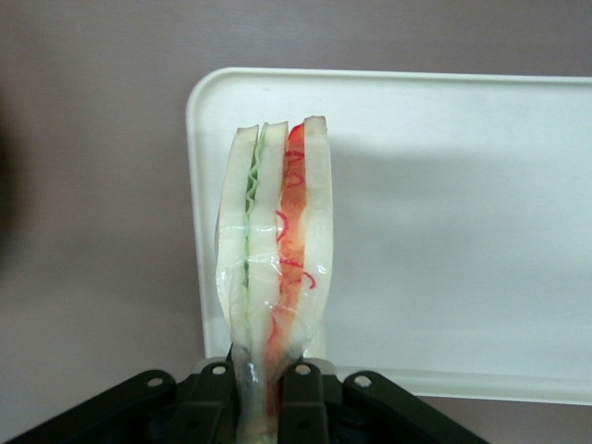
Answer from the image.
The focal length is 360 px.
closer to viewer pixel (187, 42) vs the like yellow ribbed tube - Not in frame
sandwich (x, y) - (274, 268)
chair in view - No
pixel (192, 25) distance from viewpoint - 23.8 centimeters
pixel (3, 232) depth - 29.9 centimeters
